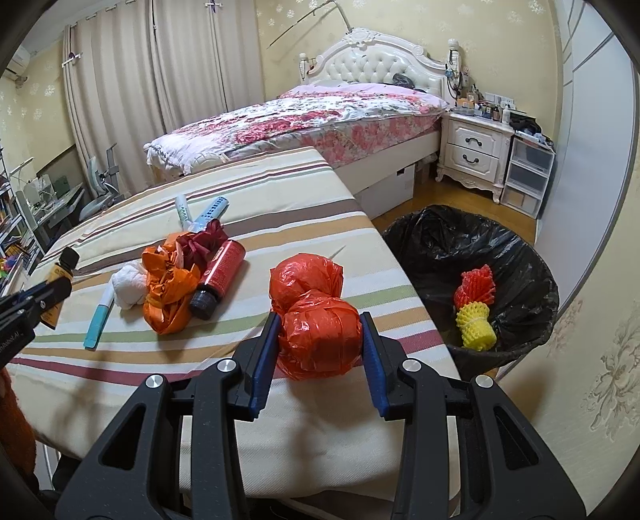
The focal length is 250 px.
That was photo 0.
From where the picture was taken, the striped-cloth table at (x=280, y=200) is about 29.7 cm away.
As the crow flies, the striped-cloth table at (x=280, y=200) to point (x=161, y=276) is 17.5 cm.
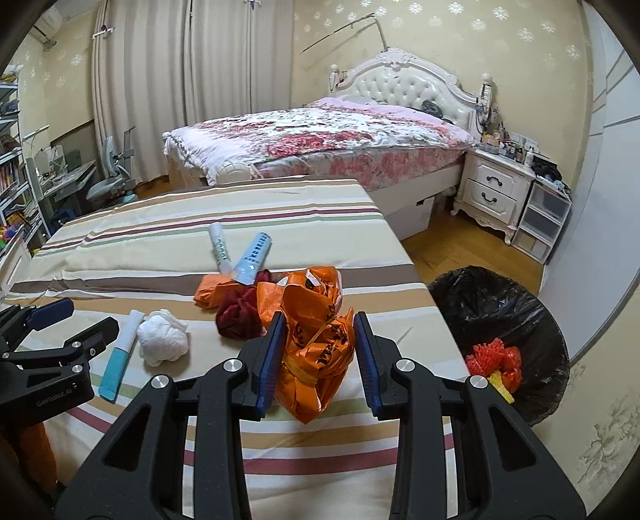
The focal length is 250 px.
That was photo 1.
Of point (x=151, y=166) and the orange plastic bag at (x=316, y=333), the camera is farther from point (x=151, y=166).
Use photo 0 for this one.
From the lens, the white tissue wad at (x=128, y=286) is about 17.3 cm away.
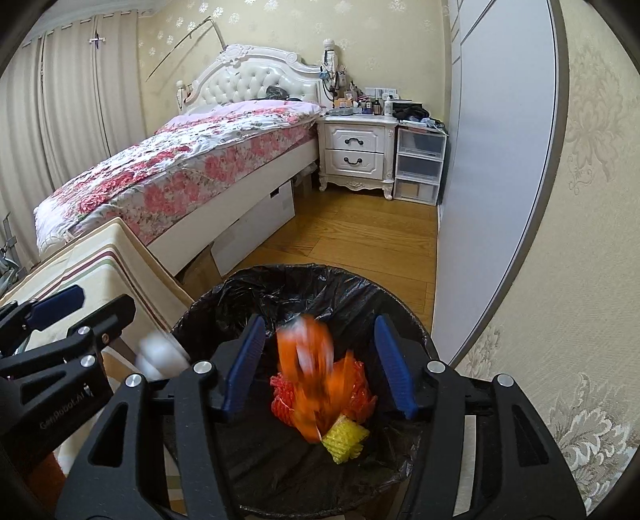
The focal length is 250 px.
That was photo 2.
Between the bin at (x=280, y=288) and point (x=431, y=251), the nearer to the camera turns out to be the bin at (x=280, y=288).
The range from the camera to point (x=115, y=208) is 51.0 cm.
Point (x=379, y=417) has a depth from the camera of 21.6 cm.
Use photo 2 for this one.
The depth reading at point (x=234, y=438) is 19.2 cm.
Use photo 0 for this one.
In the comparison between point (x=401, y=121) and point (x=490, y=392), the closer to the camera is point (x=490, y=392).
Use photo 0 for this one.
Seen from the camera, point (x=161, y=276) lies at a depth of 16.3 cm.
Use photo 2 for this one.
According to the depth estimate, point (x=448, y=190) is 118.1 cm from the camera.
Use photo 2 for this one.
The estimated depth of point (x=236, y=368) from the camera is 7.6 cm.
